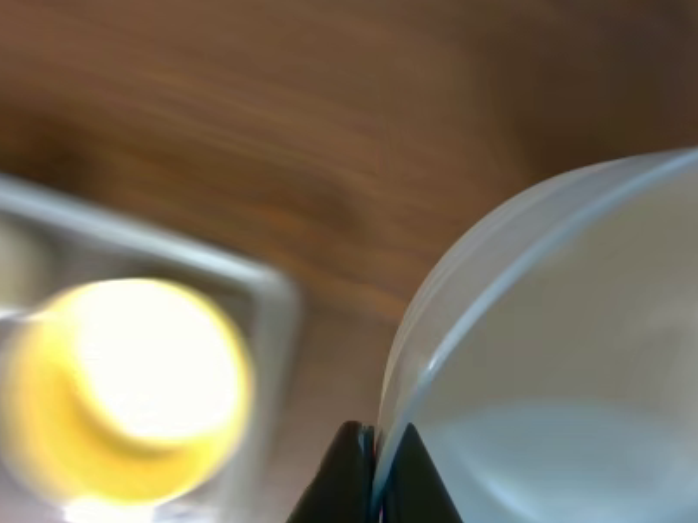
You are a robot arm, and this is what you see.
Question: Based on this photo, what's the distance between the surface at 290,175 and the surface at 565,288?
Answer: 10.4 inches

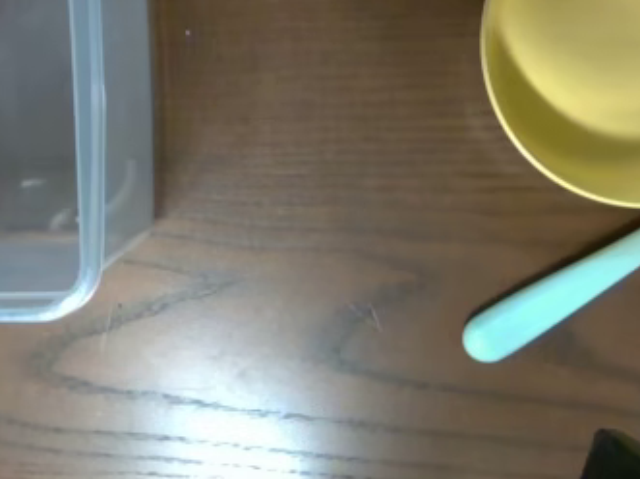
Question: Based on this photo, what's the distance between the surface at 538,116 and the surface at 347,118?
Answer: 3.0 inches

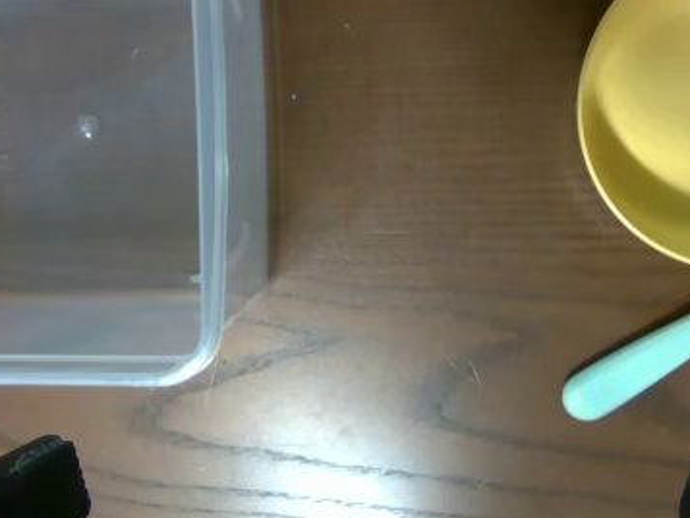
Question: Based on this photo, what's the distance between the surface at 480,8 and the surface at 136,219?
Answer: 7.2 inches

